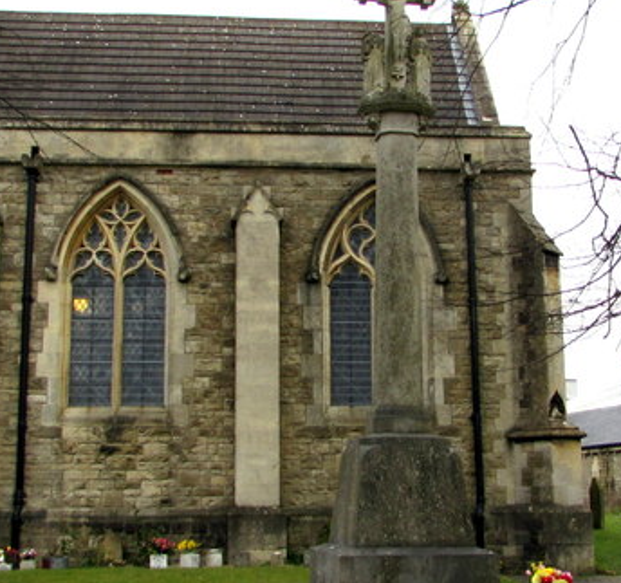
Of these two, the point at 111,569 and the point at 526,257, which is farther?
the point at 526,257

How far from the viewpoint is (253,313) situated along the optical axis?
1512 centimetres

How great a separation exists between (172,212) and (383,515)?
30.7 feet

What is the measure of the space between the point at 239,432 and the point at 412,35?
779cm

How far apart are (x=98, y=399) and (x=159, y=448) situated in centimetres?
128

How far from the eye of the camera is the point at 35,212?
15.4 meters

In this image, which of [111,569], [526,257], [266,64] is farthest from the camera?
[266,64]

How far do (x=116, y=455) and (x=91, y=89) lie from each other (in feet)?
23.2

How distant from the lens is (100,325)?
15.5 m

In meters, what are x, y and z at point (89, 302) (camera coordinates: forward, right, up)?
(15.58, -3.52, -0.17)

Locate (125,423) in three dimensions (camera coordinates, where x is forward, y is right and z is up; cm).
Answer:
(1491, -282, -201)

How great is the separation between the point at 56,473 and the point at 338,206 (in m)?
6.03

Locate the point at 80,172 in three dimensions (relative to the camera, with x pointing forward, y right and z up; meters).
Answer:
(15.60, -3.66, 1.90)

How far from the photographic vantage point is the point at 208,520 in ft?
47.6

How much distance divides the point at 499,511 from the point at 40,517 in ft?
22.5

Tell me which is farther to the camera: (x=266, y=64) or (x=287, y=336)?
(x=266, y=64)

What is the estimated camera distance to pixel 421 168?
52.9 feet

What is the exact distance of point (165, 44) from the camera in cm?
1962

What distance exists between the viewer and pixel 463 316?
15.7 meters

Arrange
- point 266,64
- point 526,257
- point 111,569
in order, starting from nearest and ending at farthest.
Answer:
point 111,569 → point 526,257 → point 266,64

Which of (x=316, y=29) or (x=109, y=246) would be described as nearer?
(x=109, y=246)

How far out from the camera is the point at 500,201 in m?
16.2

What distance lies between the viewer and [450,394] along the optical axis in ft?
50.6
